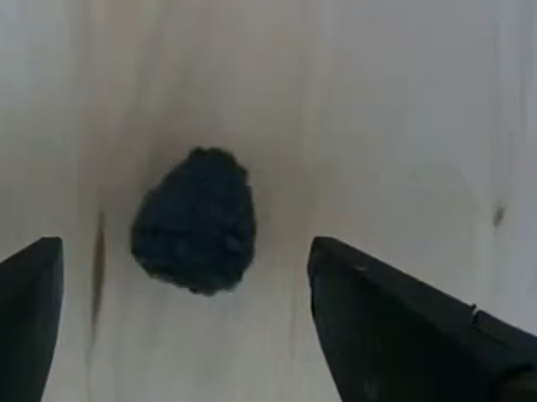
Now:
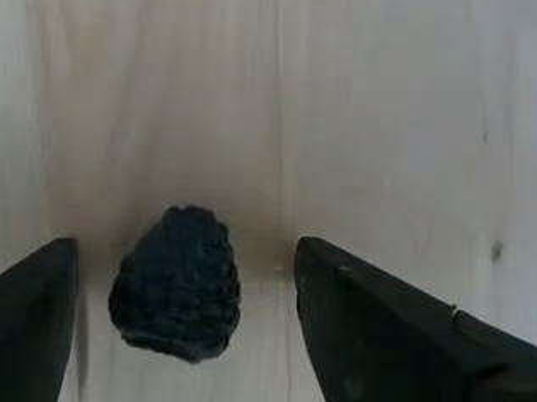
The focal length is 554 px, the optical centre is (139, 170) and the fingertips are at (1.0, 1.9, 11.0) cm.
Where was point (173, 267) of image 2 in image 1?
[193, 204]
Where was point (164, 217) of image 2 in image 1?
[189, 156]
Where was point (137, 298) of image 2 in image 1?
[156, 232]
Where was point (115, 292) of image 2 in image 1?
[137, 223]
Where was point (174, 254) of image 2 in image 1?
[195, 193]
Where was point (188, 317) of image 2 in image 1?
[206, 247]
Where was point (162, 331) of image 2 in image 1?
[181, 259]
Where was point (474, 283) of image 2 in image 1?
[476, 244]
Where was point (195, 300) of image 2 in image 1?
[214, 232]
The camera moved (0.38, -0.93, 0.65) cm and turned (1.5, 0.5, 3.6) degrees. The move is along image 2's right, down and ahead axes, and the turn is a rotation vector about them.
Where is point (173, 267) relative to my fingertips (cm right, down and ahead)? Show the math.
Match in image 1: (193, 204)
Lens distortion: small
With the camera's turn undone = (193, 204) rotated by (-1.5, -0.5, -3.6) degrees = (191, 215)
Disparity in y = 215 - 267 = -52 px
Pixels from centre = 215 - 170 = 45 px
Depth = (focal length · move down - pixels from centre · move ahead) / disparity = (554 · (-0.93) - 45 · 0.65) / (-52) = (-515.22 - 29.25) / (-52) = -544.47 / (-52) = 10.5 cm
Right of the camera = (x - centre x) · depth / focal length = (173 - 139) · 10.5 / 554 = 0.6 cm
Down from the camera = (y - centre y) · depth / focal length = (267 - 170) · 10.5 / 554 = 1.8 cm
From the fingertips = (right, down, depth) - fingertips = (0.6, 1.8, 10.5) - (1.0, 1.9, 11.0) = (-0.4, -0.1, -0.5) cm
Would closing now pinch that exact spot? yes
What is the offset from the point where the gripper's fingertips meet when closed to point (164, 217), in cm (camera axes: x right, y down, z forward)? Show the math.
Match in image 1: (189, 156)
Lens distortion: small
With the camera's turn undone = (189, 156) rotated by (-1.5, -0.5, -3.6) degrees = (184, 168)
Disparity in y = 168 - 217 = -49 px
Pixels from centre = 168 - 170 = -2 px
Depth = (focal length · move down - pixels from centre · move ahead) / disparity = (554 · (-0.93) - (-2) · 0.65) / (-49) = (-515.22 - (-1.3)) / (-49) = -513.92 / (-49) = 10.5 cm
Right of the camera = (x - centre x) · depth / focal length = (164 - 139) · 10.5 / 554 = 0.5 cm
Down from the camera = (y - centre y) · depth / focal length = (217 - 170) · 10.5 / 554 = 0.9 cm
From the fingertips = (right, down, depth) - fingertips = (0.5, 0.9, 10.5) - (1.0, 1.9, 11.0) = (-0.5, -1.0, -0.5) cm
Would closing now pinch that exact spot? maybe
